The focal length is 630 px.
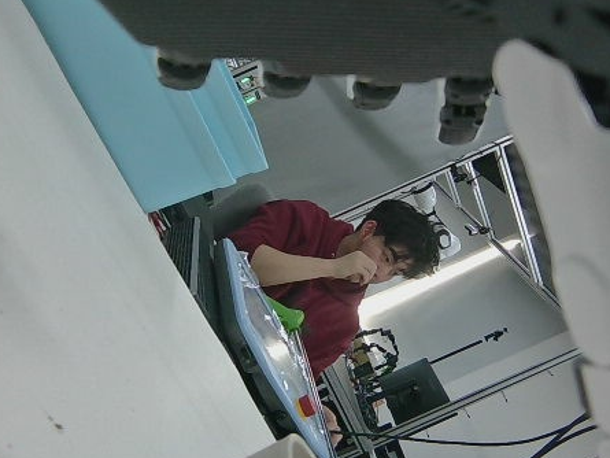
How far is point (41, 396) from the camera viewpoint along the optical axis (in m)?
0.29

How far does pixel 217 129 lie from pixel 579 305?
51.6 cm

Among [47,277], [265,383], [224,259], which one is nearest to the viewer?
[47,277]

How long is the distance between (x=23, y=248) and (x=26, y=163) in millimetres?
71

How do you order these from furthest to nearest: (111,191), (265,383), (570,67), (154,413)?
(265,383), (111,191), (154,413), (570,67)

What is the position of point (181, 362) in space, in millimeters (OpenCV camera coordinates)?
(-97, 105, 500)

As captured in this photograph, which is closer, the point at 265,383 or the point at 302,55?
the point at 302,55

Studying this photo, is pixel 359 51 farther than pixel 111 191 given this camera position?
No

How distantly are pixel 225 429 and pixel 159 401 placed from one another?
0.13 meters

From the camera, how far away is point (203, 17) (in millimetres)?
85

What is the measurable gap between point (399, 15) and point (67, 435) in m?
0.28

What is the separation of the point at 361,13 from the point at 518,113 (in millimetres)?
24

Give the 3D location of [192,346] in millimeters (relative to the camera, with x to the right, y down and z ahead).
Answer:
(-97, 101, 549)

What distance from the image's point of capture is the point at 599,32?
0.07m

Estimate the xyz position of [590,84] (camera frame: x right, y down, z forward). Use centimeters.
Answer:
(3.3, -1.7, 7.4)

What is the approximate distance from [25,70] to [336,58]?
1.363 ft

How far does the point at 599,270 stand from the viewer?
8.0 cm

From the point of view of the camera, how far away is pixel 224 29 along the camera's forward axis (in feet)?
0.28

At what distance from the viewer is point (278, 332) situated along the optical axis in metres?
0.97

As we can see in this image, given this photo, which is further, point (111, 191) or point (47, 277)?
point (111, 191)

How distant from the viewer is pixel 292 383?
887mm

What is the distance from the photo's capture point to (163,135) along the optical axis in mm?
556

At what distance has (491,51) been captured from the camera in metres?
0.09
